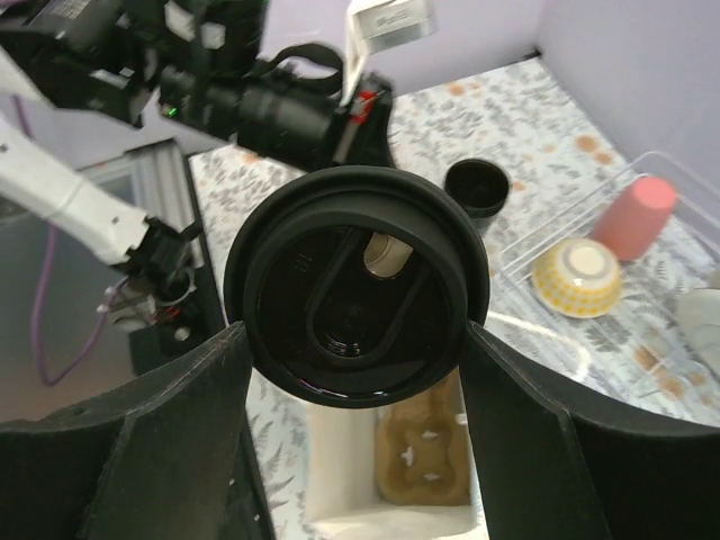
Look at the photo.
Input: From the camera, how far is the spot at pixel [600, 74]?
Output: About 761 mm
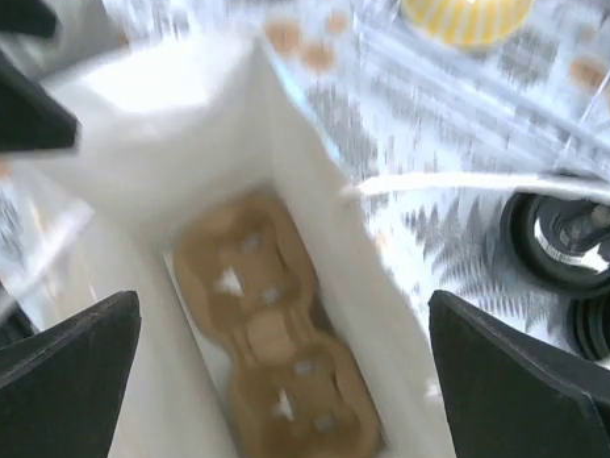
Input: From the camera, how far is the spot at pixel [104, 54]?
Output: About 357 mm
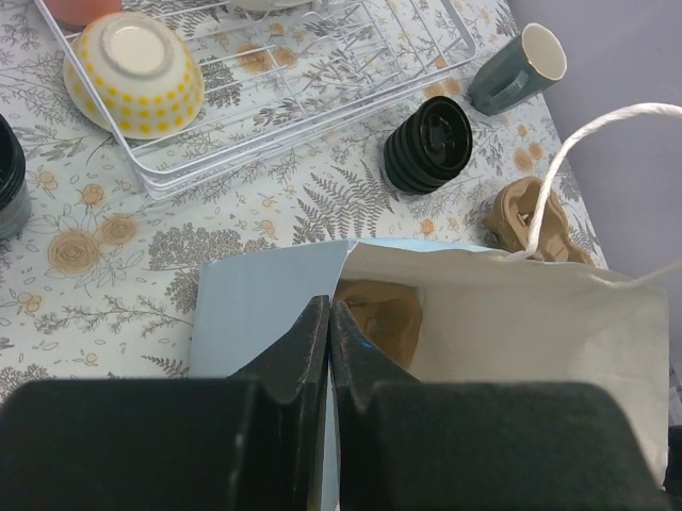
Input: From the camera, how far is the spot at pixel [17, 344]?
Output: About 331 mm
